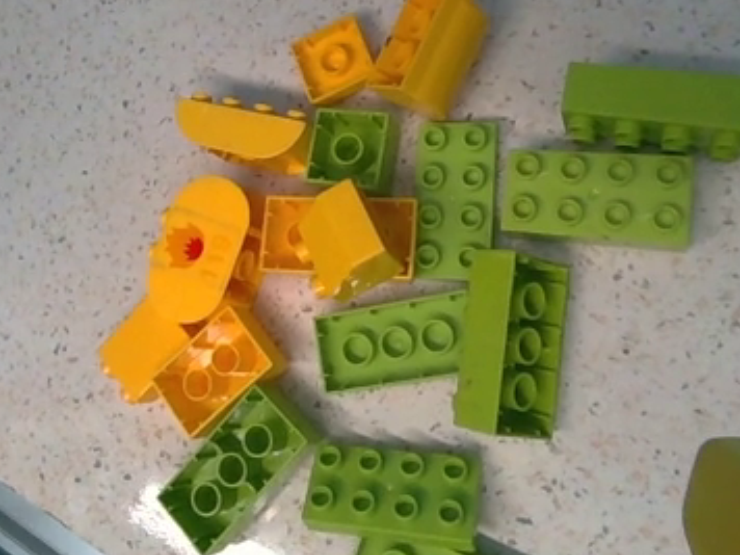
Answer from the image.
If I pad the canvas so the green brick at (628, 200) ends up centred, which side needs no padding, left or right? left
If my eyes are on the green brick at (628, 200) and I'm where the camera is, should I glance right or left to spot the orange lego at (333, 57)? left
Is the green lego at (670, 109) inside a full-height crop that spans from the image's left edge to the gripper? no
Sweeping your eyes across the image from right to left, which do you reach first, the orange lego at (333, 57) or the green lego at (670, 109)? the green lego
